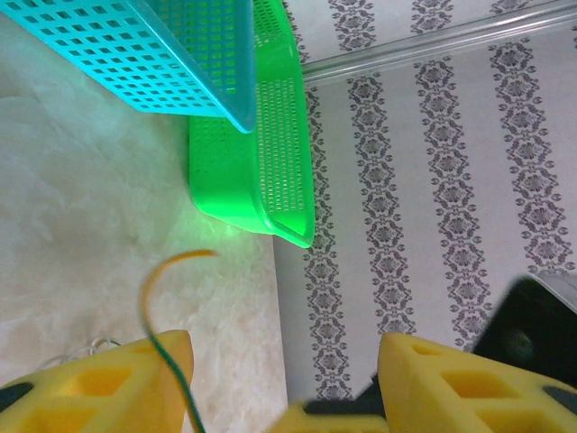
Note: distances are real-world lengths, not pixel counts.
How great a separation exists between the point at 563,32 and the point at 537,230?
0.359 m

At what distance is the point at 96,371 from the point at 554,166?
76.2 cm

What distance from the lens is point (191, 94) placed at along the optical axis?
0.276 m

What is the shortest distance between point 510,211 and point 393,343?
0.671 metres

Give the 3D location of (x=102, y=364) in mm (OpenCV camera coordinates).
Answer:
(-37, 30, 72)

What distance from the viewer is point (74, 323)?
0.241 metres

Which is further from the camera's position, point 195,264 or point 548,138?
point 548,138

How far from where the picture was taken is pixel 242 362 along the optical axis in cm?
48.0

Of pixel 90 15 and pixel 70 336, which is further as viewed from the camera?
pixel 70 336

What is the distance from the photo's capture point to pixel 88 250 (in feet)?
0.854

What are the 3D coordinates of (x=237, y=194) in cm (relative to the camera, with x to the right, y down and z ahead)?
(-4.6, -2.6, 36.2)

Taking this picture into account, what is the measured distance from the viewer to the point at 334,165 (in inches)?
29.01

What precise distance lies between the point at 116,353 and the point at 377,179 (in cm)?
67.8

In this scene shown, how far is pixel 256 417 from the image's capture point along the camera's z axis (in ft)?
1.647

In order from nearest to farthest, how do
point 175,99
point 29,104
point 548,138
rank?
point 29,104, point 175,99, point 548,138

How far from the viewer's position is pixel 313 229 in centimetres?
56.6

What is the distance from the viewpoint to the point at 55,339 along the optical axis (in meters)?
0.225
